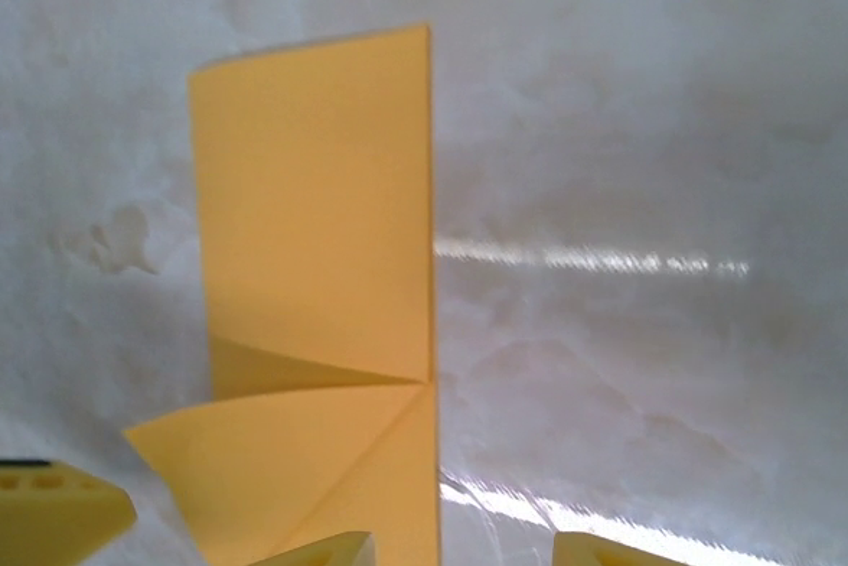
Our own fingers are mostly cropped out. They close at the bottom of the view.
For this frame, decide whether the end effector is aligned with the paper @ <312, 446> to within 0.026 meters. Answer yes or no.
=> No.
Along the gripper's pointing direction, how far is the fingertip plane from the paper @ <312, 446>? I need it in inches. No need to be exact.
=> 3 inches.
